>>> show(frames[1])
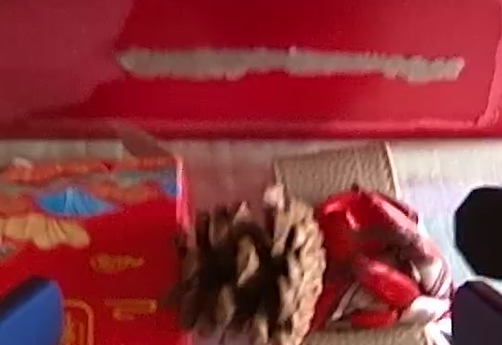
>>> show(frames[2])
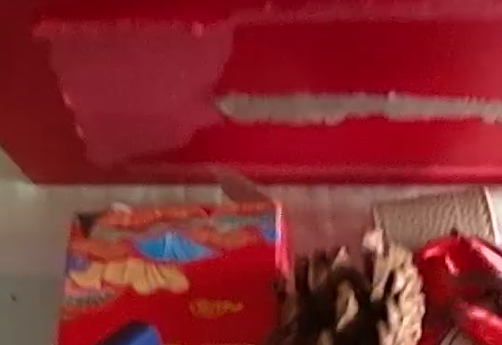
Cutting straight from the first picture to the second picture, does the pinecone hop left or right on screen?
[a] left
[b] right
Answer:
b
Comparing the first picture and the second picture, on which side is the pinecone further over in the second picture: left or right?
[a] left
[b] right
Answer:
b
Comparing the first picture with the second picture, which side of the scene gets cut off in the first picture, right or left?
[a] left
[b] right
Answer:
a
